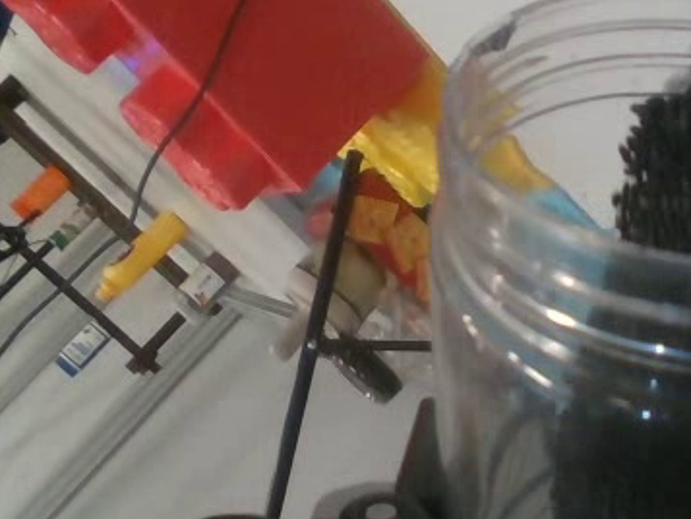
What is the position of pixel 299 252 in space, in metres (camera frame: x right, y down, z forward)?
(-0.056, -0.008, 1.412)

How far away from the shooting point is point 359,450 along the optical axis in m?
1.767

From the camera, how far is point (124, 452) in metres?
2.525

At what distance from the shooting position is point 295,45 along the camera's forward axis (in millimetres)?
851

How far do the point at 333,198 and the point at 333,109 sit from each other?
0.276 meters

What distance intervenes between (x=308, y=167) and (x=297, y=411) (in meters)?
0.290

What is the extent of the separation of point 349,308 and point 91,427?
166.8 cm

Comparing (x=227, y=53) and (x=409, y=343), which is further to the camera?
(x=409, y=343)

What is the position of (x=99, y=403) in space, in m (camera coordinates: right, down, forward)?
(-0.575, 0.338, 2.797)

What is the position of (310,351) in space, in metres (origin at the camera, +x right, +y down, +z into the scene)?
(-0.031, 0.083, 1.061)

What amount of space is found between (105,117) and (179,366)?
100.3 cm

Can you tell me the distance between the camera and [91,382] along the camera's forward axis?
9.594 ft

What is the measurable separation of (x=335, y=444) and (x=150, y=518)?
56.8cm

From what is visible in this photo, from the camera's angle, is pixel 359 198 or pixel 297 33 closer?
pixel 297 33

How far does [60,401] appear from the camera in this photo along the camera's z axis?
2998 mm

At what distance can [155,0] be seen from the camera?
823 mm

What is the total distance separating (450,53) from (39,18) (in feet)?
1.175

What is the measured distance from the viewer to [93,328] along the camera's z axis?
7.062 feet

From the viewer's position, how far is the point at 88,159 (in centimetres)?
213.4

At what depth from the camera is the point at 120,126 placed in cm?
164.6

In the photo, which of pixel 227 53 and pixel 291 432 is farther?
pixel 291 432
